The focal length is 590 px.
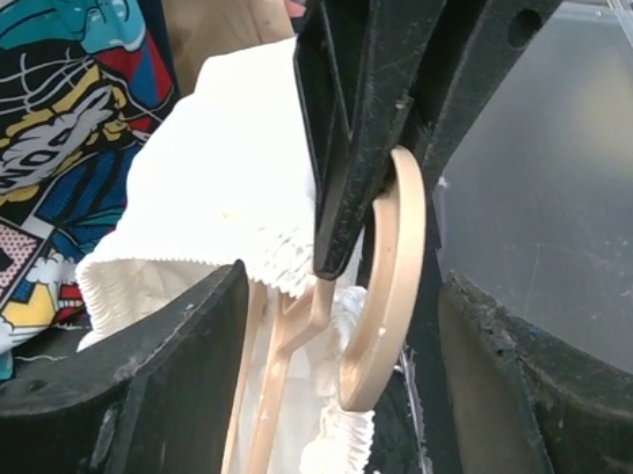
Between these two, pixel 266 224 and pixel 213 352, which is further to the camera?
pixel 266 224

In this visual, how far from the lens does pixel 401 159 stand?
0.143m

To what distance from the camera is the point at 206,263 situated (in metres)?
0.238

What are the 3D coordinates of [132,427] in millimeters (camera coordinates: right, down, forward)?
(-23, 24, 76)

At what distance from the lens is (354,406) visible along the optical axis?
0.135 meters

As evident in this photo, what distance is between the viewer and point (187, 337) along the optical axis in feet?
0.328

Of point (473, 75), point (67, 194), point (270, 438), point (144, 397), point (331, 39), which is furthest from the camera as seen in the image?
point (67, 194)

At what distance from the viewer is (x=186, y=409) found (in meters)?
0.100

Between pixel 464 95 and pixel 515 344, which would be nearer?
pixel 515 344

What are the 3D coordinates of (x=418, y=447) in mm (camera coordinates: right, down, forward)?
(86, 178, 498)

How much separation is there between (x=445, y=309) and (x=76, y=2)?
28.0cm

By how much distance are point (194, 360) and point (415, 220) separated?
57 millimetres

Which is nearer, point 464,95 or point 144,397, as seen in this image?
point 144,397

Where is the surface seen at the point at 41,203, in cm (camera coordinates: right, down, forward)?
(-21.9, -2.7, 47.8)

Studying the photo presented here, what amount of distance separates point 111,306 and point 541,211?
511mm

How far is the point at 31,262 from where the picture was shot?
0.466m

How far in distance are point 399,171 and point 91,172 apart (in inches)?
15.77

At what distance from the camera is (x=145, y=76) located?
1.247ft

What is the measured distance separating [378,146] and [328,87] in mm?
42

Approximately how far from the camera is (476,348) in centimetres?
10.4

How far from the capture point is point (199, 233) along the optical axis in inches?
9.09

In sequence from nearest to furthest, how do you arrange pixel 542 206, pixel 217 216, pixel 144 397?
pixel 144 397, pixel 217 216, pixel 542 206

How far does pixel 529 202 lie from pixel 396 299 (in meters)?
0.566
